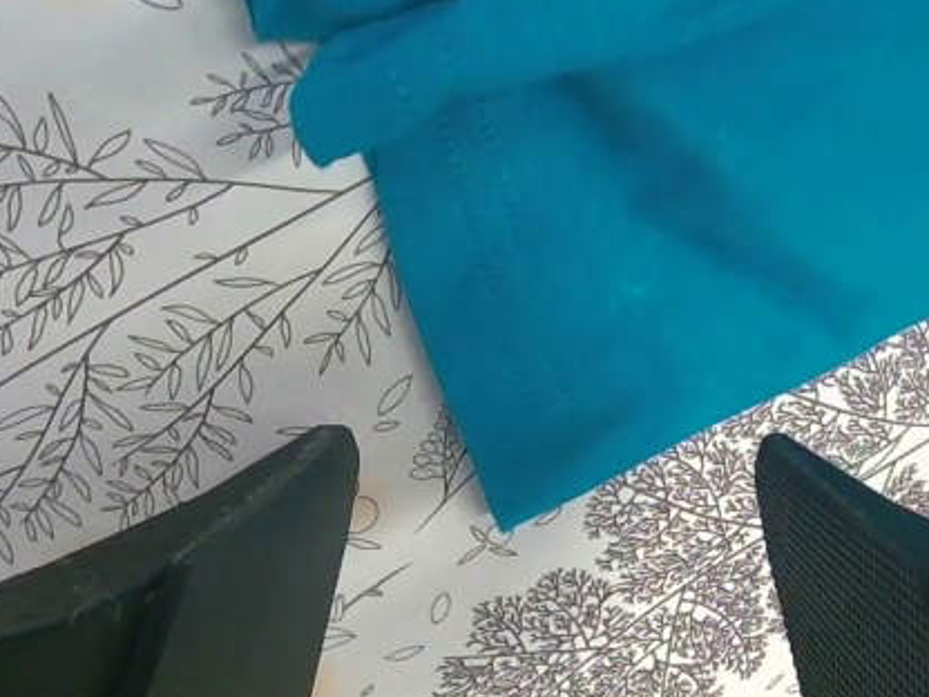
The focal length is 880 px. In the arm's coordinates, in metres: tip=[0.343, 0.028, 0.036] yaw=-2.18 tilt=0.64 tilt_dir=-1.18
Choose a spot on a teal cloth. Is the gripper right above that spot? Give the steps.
Teal cloth: pixel (704, 83)
Spot straight below the gripper: (510, 403)
Gap right in the image ~ 0.035 m
Gap up in the image ~ 0.058 m
Image right, in the arm's axes = (cos(yaw), sin(yaw)) = (cos(-2.18), sin(-2.18)) = (-0.572, -0.820)
Image up, in the arm's axes = (-sin(yaw), cos(yaw)) = (0.820, -0.572)
Move = gap right * image right + gap up * image up = 0.035 * (-0.572, -0.820) + 0.058 * (0.820, -0.572) = (0.028, -0.062) m
Target = tip + move = (0.343, 0.028) + (0.028, -0.062) = (0.371, -0.034) m
Distance to move = sqrt(0.028**2 + (-0.062)**2) = 0.068 m
Lined up (within 0.02 m)? 0.068 >= 0.02, so no
